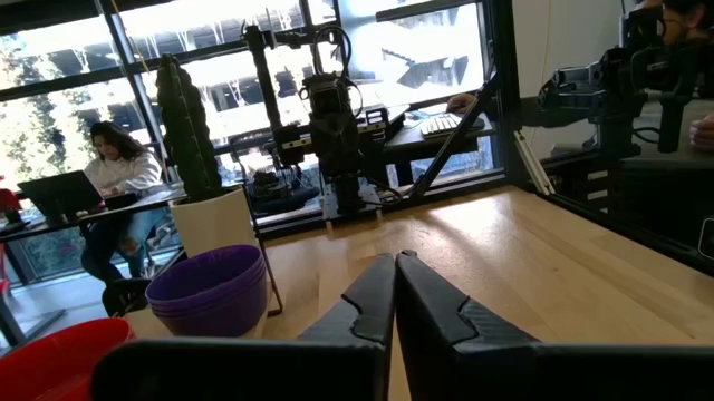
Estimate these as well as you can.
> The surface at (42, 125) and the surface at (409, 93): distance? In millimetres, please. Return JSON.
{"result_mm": 3056}
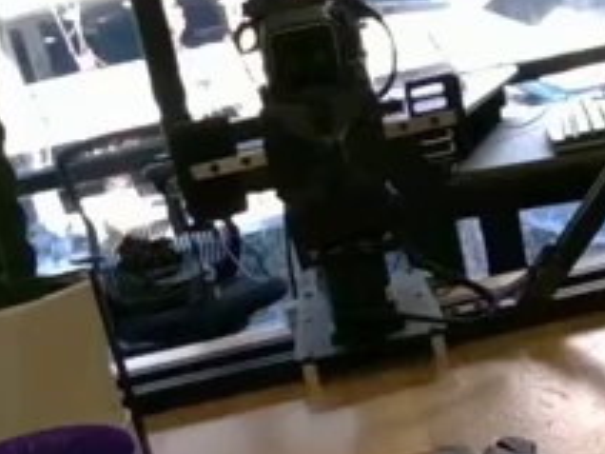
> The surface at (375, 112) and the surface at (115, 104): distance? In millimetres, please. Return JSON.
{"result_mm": 2780}
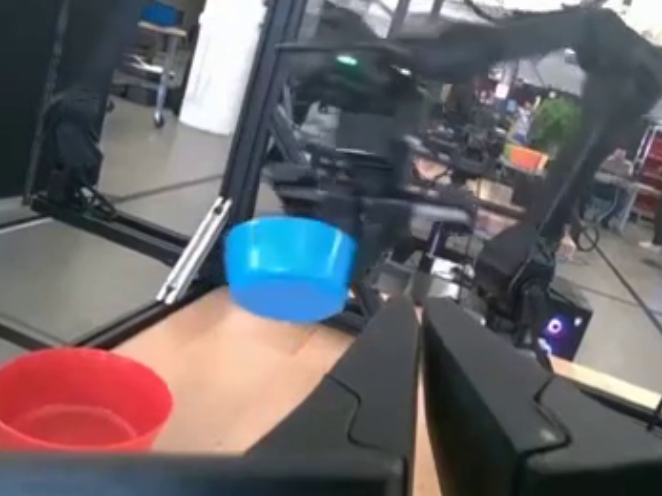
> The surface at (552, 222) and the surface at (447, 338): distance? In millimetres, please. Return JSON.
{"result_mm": 631}
